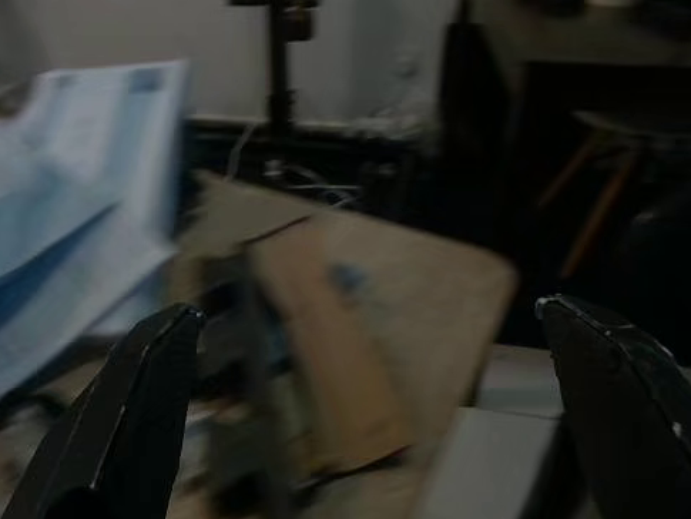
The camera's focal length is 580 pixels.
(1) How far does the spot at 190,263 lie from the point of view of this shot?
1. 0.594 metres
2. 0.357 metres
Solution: 2.
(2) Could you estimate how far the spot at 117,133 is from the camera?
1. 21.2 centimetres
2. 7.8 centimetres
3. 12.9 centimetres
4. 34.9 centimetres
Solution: 4.
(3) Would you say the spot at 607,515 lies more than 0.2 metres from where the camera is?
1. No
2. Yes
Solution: 1.
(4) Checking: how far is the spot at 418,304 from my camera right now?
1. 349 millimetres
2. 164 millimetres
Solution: 1.
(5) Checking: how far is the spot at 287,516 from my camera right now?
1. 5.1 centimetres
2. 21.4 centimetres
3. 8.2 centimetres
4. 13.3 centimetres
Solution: 2.
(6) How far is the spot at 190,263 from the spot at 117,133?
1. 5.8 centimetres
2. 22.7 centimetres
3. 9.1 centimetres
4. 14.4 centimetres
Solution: 3.
